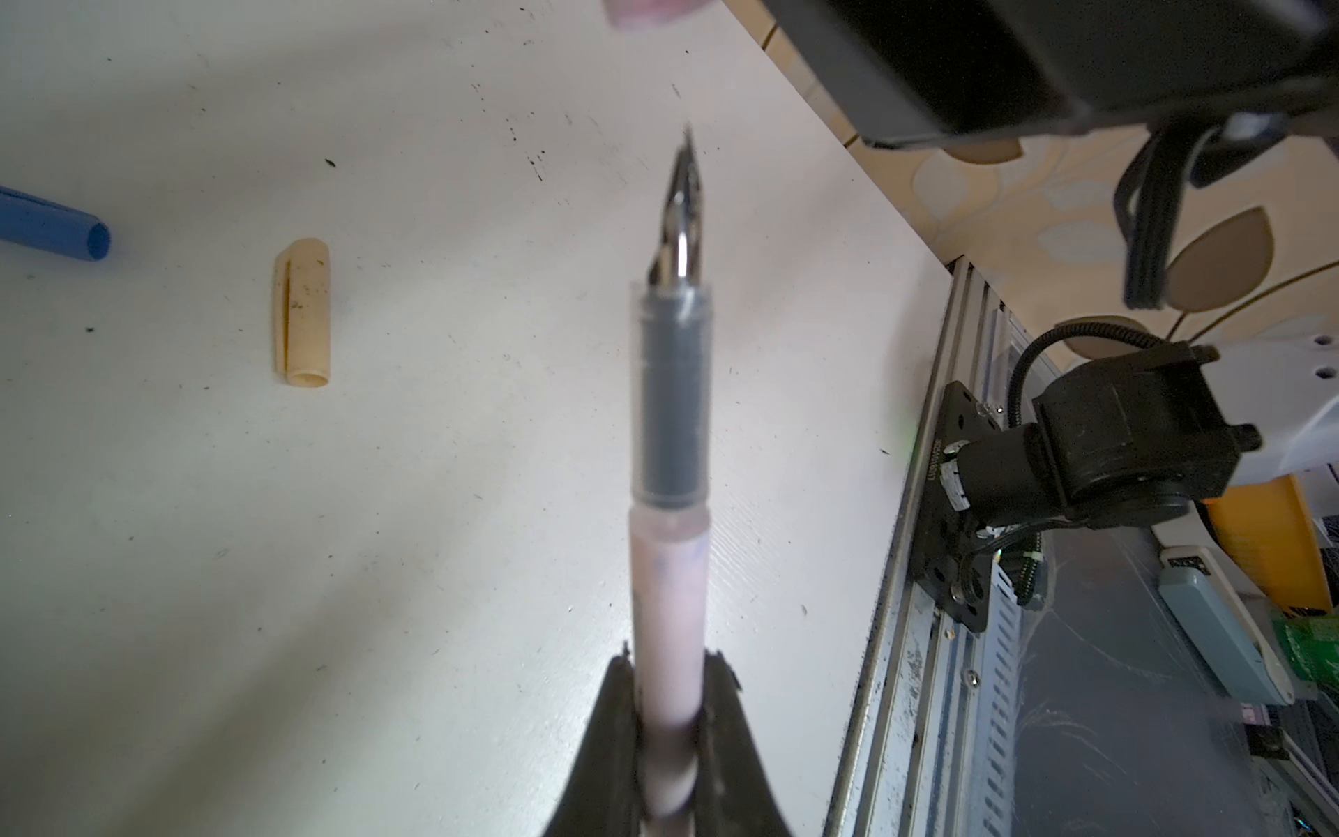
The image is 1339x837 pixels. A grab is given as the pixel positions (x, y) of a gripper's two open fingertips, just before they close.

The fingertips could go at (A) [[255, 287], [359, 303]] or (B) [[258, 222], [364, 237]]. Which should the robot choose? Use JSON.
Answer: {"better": "A", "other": "slips"}

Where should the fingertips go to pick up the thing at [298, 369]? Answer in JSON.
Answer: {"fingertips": [[244, 303], [364, 312]]}

